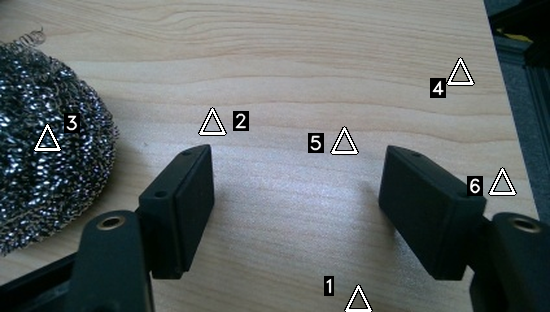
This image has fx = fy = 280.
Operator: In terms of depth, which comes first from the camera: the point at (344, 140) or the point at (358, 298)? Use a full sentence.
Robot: Checking the point at (344, 140) against the point at (358, 298), the one with less depth is the point at (358, 298).
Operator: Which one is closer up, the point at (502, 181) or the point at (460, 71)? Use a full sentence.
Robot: The point at (502, 181) and the point at (460, 71) differ in depth, and the closer of them is the point at (502, 181).
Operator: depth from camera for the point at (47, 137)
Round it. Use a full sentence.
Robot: As far as I can tell, the point at (47, 137) is 3 inches from the camera.
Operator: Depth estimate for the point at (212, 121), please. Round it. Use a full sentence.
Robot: The camera is separated from the point at (212, 121) by 5 inches.
